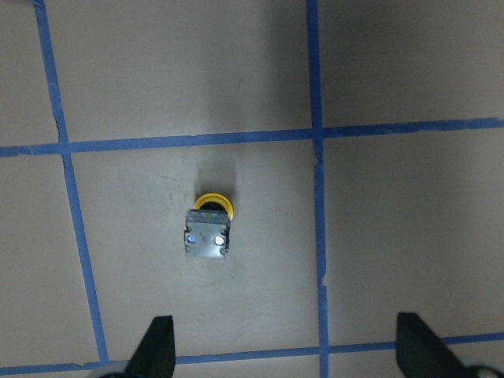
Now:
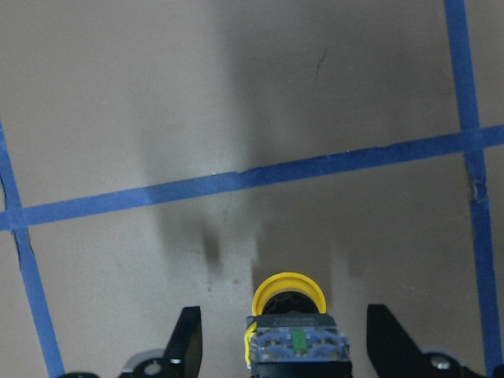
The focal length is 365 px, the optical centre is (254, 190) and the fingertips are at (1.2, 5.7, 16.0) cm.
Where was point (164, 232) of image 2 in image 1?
[148, 164]
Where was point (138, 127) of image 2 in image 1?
[138, 104]
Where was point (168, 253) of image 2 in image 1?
[149, 176]
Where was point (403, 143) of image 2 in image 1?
[281, 131]
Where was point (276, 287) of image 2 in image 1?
[208, 201]
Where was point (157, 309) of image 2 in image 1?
[140, 206]
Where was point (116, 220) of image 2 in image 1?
[121, 155]
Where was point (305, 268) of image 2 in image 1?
[223, 191]
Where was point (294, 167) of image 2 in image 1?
[222, 136]
